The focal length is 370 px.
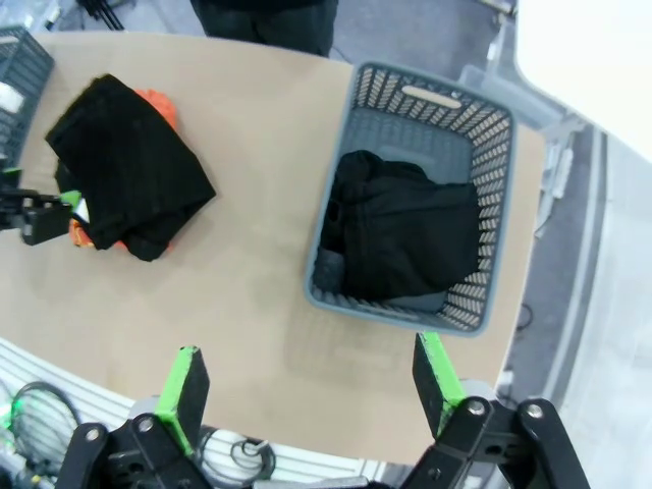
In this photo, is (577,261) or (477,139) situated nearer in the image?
(477,139)

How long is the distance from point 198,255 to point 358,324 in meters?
0.251

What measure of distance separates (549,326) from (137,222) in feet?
5.539

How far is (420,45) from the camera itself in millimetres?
1461

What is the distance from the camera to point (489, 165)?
18.54 inches

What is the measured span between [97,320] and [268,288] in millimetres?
284

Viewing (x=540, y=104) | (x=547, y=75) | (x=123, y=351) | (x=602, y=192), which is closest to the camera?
(x=123, y=351)

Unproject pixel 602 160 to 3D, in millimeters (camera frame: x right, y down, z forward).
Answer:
(1430, -483, 1488)

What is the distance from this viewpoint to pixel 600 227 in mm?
1449

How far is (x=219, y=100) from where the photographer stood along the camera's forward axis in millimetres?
519

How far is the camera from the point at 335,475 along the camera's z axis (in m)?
0.661

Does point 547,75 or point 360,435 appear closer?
point 360,435

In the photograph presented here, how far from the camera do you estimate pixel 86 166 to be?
39.7 centimetres

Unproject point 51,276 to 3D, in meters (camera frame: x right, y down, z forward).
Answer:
(-0.454, 0.037, 0.495)

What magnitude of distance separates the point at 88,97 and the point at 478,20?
181.7 cm

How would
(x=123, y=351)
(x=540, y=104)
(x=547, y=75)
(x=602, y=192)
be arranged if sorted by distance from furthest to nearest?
(x=602, y=192), (x=540, y=104), (x=547, y=75), (x=123, y=351)

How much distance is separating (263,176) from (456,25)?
1556 millimetres

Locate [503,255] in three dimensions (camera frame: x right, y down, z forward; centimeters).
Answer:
(28.0, 0.2, 53.9)

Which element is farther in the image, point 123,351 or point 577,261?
point 577,261

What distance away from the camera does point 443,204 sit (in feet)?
1.316

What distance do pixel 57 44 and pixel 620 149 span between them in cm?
219.0

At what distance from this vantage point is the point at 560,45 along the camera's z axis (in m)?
0.571

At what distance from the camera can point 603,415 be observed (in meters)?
1.115
